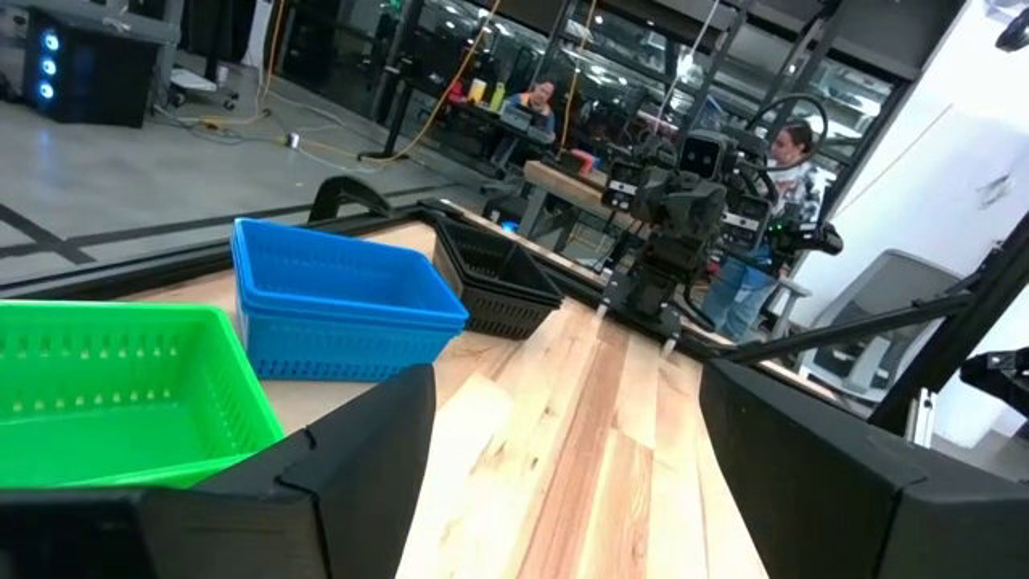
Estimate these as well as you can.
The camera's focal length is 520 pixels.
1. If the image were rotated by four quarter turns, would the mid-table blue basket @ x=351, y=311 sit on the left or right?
Left.
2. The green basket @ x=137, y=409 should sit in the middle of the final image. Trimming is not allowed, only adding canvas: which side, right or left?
Left.
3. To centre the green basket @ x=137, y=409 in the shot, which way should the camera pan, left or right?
Left.
